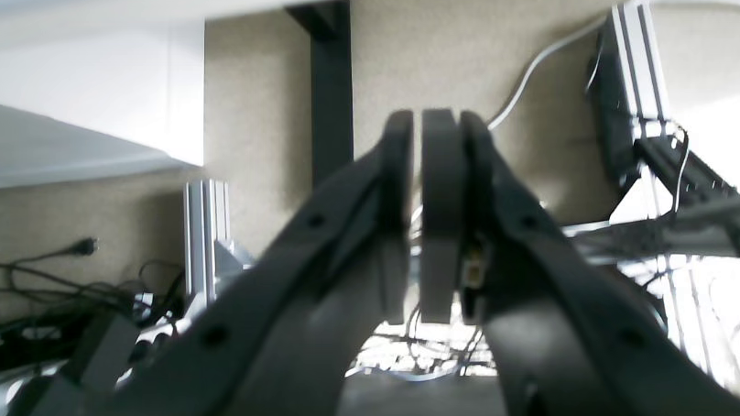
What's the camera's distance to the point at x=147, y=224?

106.7 cm

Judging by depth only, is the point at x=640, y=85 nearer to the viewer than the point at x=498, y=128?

Yes

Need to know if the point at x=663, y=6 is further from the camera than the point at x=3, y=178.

No

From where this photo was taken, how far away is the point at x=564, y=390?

6.8 cm

